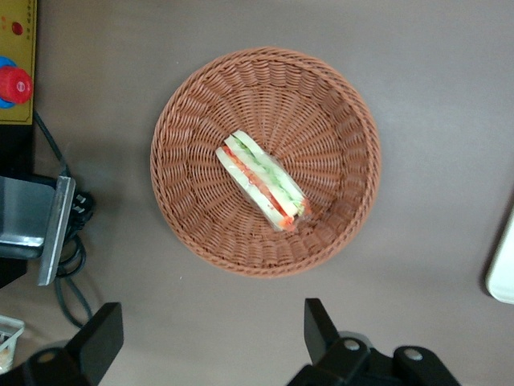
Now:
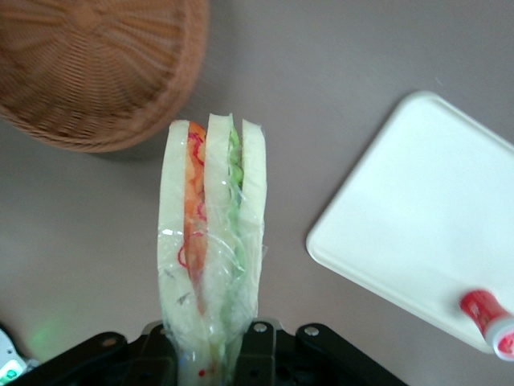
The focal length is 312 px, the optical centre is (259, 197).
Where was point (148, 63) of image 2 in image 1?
[319, 183]
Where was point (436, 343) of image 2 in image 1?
out of view
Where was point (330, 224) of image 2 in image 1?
[502, 264]
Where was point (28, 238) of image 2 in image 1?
[229, 360]
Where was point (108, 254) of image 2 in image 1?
[303, 353]
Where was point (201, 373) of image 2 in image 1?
moved
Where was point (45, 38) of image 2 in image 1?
[233, 191]
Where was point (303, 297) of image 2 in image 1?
[494, 339]
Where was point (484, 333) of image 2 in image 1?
out of view
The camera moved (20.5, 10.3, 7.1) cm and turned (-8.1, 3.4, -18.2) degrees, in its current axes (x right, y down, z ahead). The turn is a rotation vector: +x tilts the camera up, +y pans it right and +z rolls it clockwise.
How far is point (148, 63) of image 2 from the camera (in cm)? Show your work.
Match in image 1: (319, 183)
Lens distortion: small
Without the rotation = (319, 183) rotated by (8.1, -3.4, 18.2) degrees = (309, 156)
Shift in x = 309 − 148 = 161 px
Pixels from centre = 309 − 259 = 50 px
Depth = (focal length × move right − pixels from centre × move ahead) / shift = (312 × 20.5 − 50 × 7.1) / 161 = (6396 − 355) / 161 = 6041 / 161 = 37.5 cm
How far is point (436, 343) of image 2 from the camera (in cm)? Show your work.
Match in image 1: out of view, so can't triangulate
Estimated depth ≈ 51.0 cm
